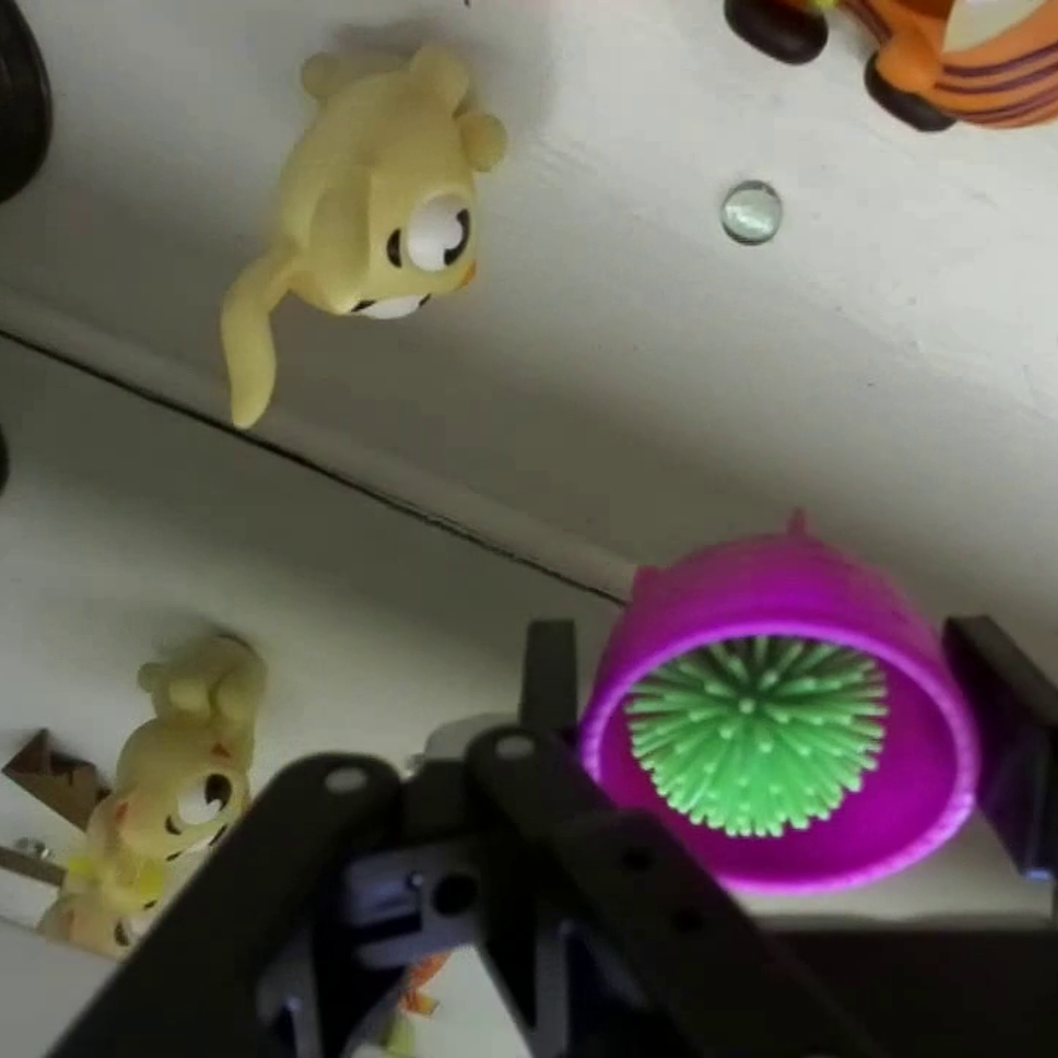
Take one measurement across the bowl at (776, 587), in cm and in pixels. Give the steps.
Actual span ≈ 5.8 cm
Edges: (630, 595), (944, 843)
Span in the image = sqrt((944 - 630)^2 + (843 - 595)^2) = 400 px
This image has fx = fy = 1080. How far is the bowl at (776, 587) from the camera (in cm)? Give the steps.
Depth = focal length * actual span / span in the image = 1080 * 5.8 / 400 = 15.7 cm
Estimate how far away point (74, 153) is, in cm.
35.9
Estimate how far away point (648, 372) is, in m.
0.380
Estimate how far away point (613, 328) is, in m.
0.372
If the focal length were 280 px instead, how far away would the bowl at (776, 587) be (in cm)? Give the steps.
Depth = focal length * actual span / span in the image = 280 * 5.8 / 400 = 4.1 cm
